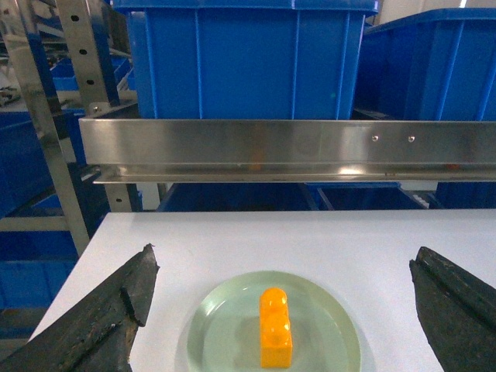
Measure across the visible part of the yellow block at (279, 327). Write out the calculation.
Actual size ≈ 3.1 cm
Endpoints: (260, 327), (291, 327)
Size in the image = 291 - 260 = 31 px
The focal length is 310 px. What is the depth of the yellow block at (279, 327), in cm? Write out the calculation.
Distance = focal length × actual size / size in the image = 310 × 3.1 / 31 = 31.0 cm
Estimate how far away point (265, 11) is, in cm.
39.9
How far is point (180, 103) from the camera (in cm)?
44.7
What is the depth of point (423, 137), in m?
0.478
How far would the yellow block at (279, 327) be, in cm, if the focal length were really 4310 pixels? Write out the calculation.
Distance = focal length × actual size / size in the image = 4310 × 3.1 / 31 = 431.0 cm
